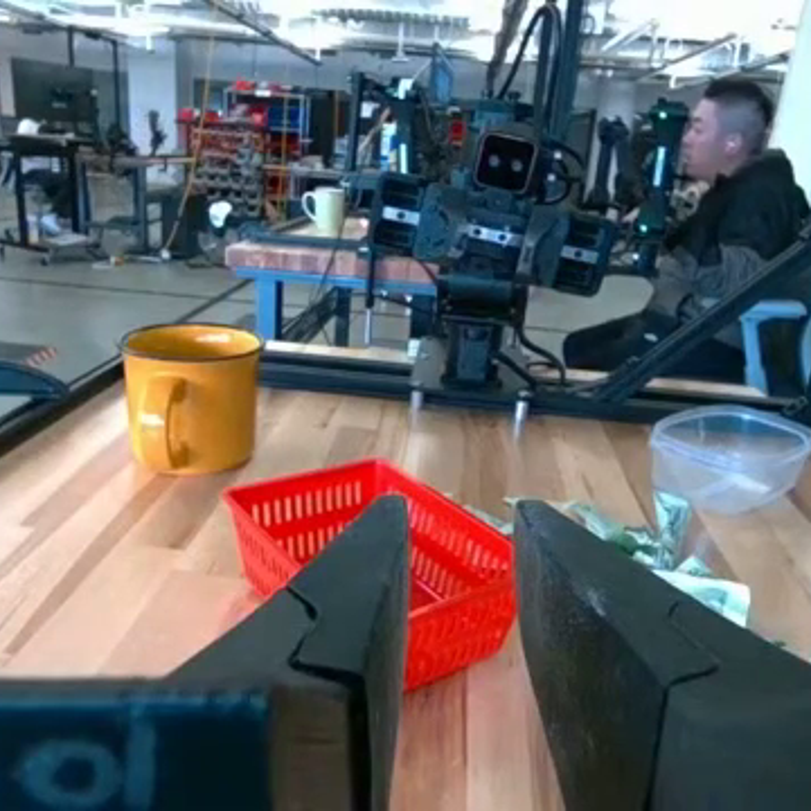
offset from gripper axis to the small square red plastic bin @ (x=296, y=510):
left: 7.7 centimeters / down: 15.2 centimeters
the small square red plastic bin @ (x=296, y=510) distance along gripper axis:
30.1 centimeters
